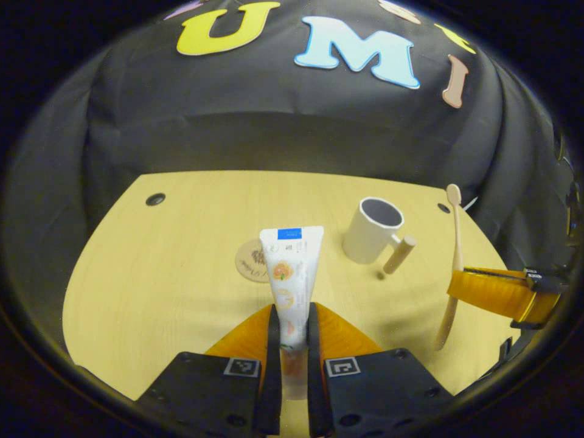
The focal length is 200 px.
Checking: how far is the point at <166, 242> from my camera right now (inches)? 12.7 in
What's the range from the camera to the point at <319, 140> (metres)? 0.553 m
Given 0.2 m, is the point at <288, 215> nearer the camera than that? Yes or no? no
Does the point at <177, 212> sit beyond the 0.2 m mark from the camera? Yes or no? yes
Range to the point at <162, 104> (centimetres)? 40.6 cm
